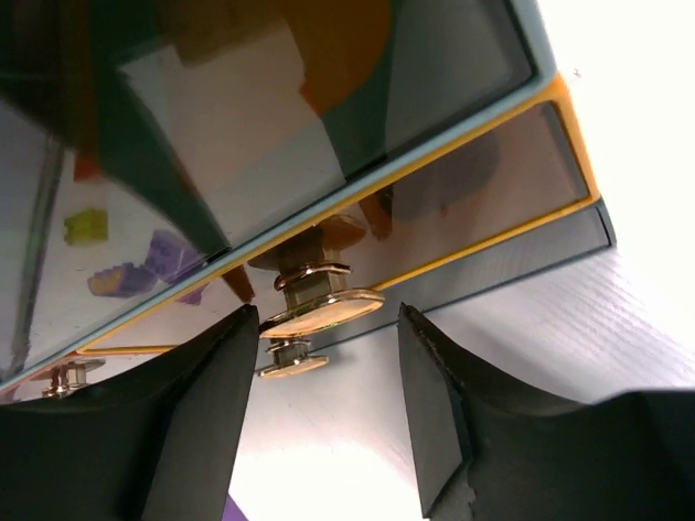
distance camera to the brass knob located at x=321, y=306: 123 mm
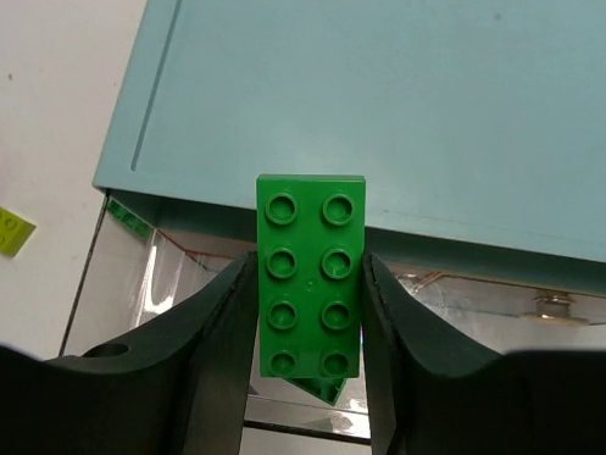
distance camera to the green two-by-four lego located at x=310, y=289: 144 mm
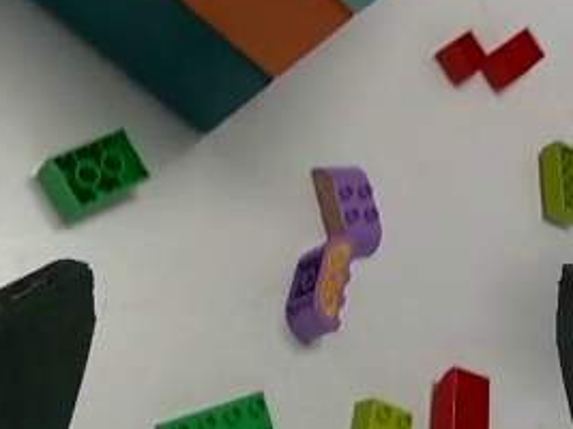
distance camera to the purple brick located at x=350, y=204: 542 mm
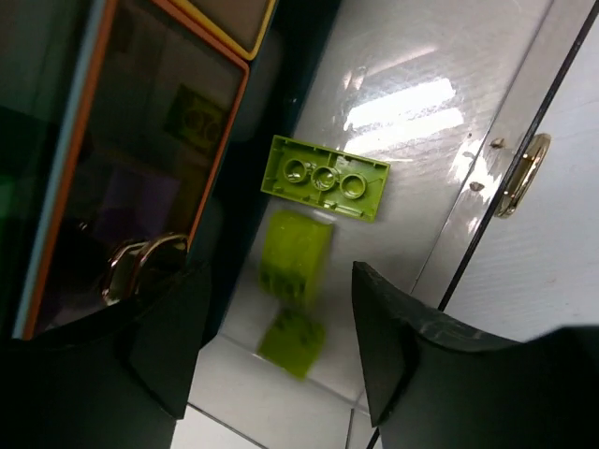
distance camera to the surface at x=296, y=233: 214 mm
